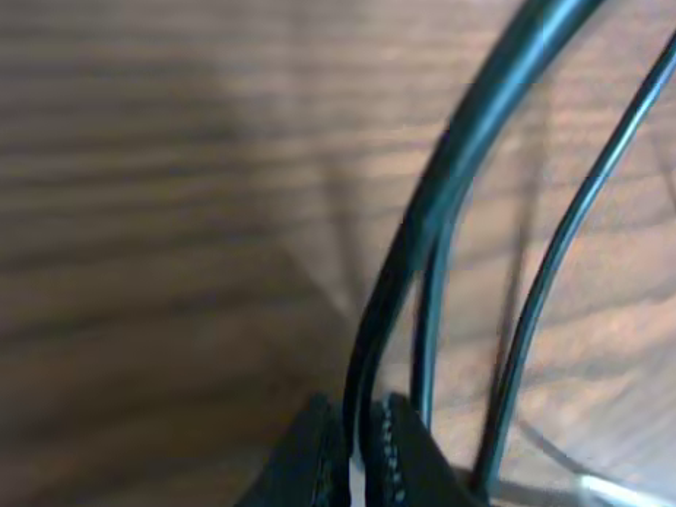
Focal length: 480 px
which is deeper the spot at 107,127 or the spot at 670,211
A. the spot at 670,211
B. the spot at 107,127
A
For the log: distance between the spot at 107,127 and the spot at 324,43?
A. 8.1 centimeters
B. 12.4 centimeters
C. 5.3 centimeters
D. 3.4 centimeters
C
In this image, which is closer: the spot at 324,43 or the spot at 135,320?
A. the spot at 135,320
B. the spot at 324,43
A
